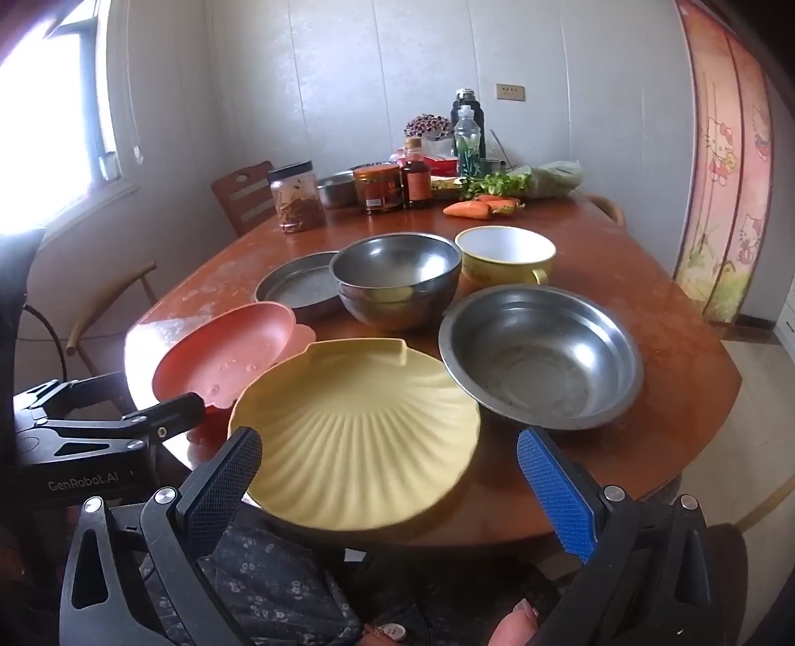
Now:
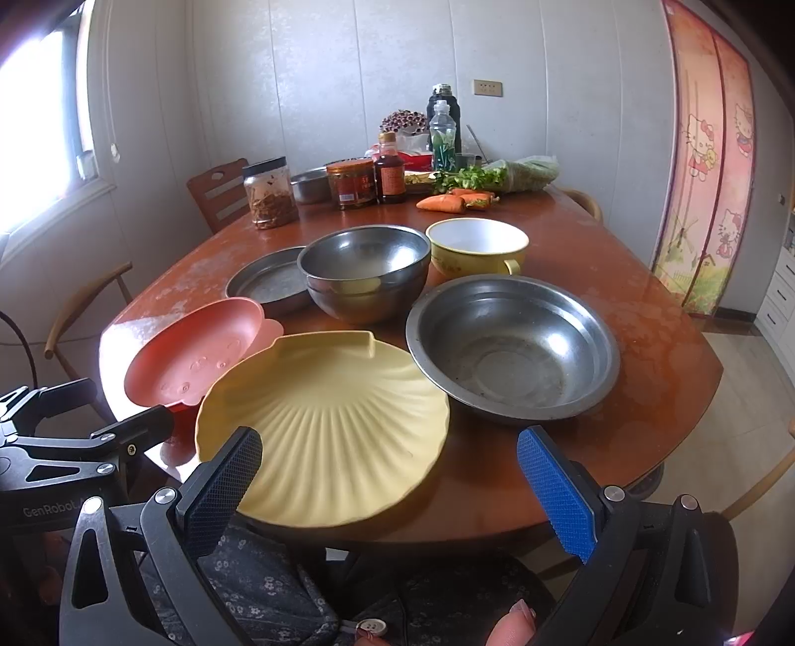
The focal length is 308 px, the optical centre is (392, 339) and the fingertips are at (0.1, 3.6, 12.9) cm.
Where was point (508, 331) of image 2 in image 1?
[536, 340]
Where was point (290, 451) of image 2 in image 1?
[322, 456]
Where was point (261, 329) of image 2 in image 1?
[293, 334]
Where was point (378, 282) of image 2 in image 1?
[411, 291]
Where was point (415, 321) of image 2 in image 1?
[447, 330]
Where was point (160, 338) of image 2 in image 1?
[188, 340]
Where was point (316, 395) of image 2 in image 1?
[348, 401]
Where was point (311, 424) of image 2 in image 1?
[343, 430]
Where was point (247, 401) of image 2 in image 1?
[278, 406]
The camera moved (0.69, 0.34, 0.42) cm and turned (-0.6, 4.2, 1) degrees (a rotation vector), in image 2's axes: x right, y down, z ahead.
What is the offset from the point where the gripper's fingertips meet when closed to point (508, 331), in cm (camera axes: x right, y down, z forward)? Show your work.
In image 1: (536, 340)
Lens distortion: small
Corrected for the turn = (536, 340) rotated by (0.6, -4.2, -1) degrees = (509, 335)
Disparity in y = 335 - 331 = 4 px, too small to triangulate
Estimated depth: about 24.0 cm
Right of the camera: about 9.6 cm
Down from the camera: about -0.7 cm
From the fingertips = (right, down, depth) - fingertips = (9.6, -0.7, 24.0) - (0.1, 3.6, 12.9) = (9.5, -4.3, 11.1) cm
Between the fingers? no
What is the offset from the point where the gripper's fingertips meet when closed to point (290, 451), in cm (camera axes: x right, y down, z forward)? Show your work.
In image 1: (322, 456)
Lens distortion: too large to triangulate
Estimated depth: about 16.8 cm
Right of the camera: about -6.0 cm
Down from the camera: about 6.7 cm
From the fingertips = (right, down, depth) - fingertips = (-6.0, 6.7, 16.8) - (0.1, 3.6, 12.9) = (-6.1, 3.1, 3.9) cm
Between the fingers? no
